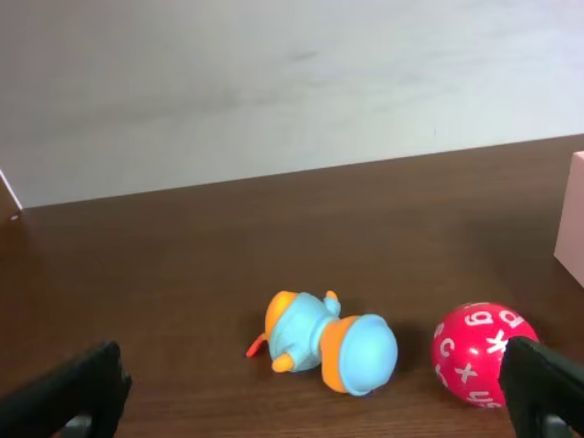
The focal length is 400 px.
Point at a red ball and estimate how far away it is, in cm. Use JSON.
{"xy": [475, 332], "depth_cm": 23.3}
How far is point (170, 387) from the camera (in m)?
0.304
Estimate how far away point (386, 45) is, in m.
0.537
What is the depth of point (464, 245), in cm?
40.3
